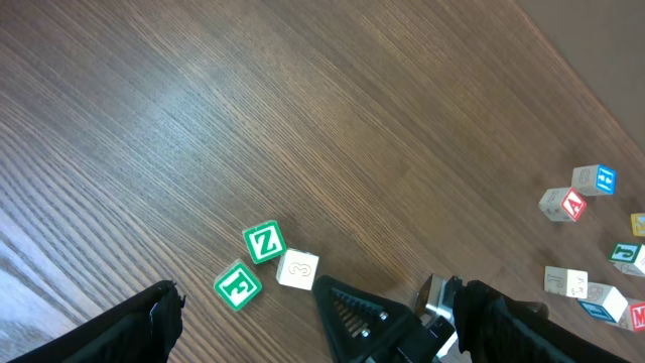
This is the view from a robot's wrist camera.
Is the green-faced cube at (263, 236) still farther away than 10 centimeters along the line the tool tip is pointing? Yes.
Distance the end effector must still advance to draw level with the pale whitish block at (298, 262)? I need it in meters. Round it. Roughly 0.15 meters.
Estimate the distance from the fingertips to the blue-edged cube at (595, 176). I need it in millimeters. Roughly 442 millimeters.
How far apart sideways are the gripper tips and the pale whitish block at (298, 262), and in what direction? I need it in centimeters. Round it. Left: 2 centimeters.
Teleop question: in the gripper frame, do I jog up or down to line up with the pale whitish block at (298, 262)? Down.
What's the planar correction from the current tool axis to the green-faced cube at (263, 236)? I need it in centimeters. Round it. Left: 5 centimeters and down: 9 centimeters.
